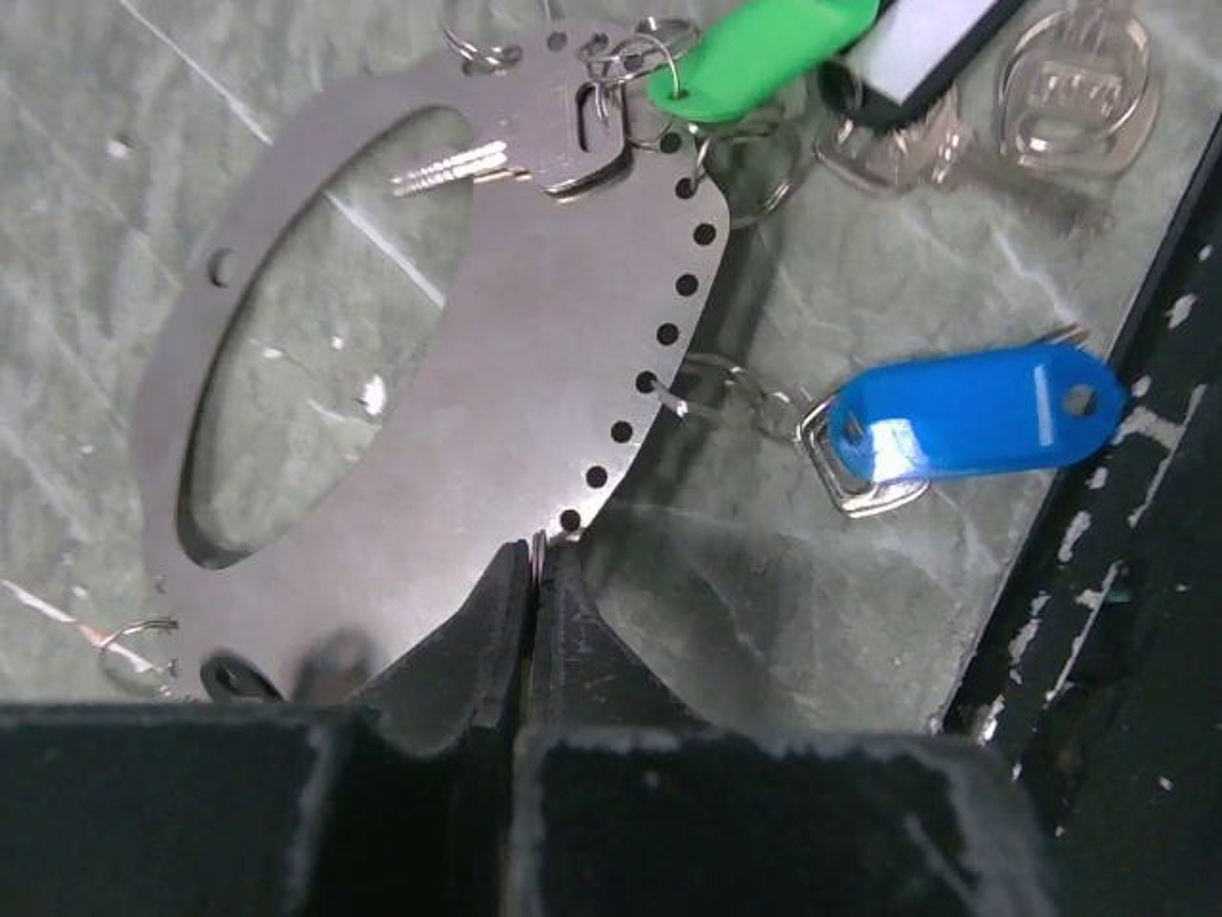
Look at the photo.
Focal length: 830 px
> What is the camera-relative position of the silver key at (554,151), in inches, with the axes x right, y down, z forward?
[-0.2, -2.4, 6.3]
